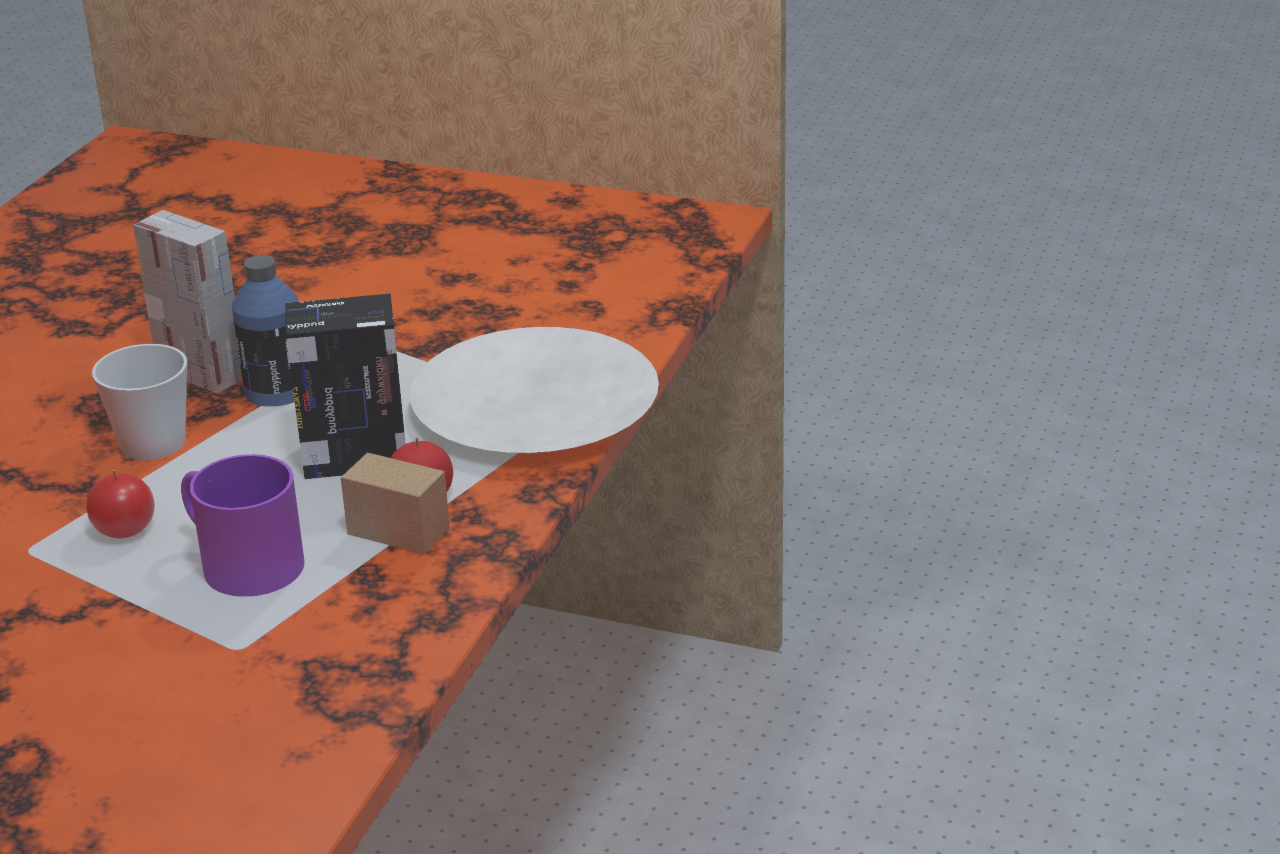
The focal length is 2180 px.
Depth estimate for the plate at (534,389), please. Measure in cm.
Answer:
220 cm.
the depth at the box at (395,503), in cm?
Answer:
194 cm.
How far from the camera would you say the point at (561,512) is, in cm?
Answer:
201 cm.
Compare the depth of the point at (134,382) and the point at (653,429). Which is farther?
Answer:
The point at (653,429).
How far does the camera sit from the point at (213,418), in cm?
Answer:
217 cm.
Depth reading at the point at (264,403), in cm?
Answer:
219 cm.
Would you say the point at (352,487) lies more than 100 cm from where the camera is?
Answer:
Yes.
